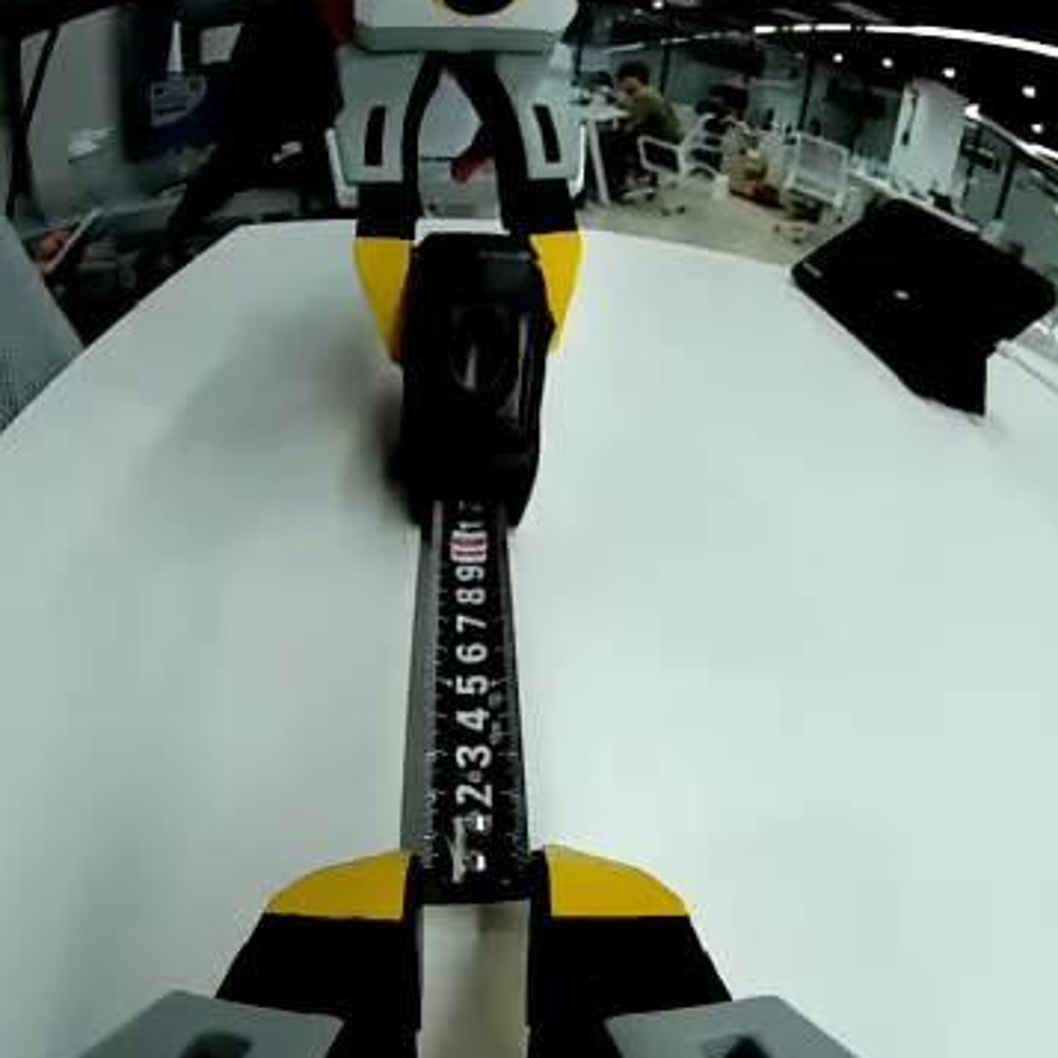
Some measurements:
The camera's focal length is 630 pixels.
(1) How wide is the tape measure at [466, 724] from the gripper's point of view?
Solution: Just about 1.0 inches.
